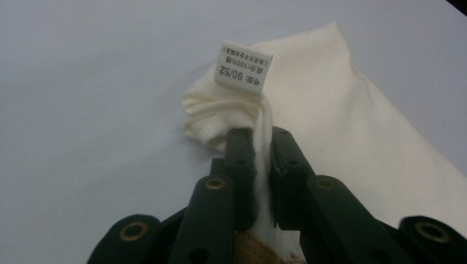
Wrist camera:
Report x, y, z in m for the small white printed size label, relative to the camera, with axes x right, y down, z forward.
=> [0.000, -0.023, 0.086]
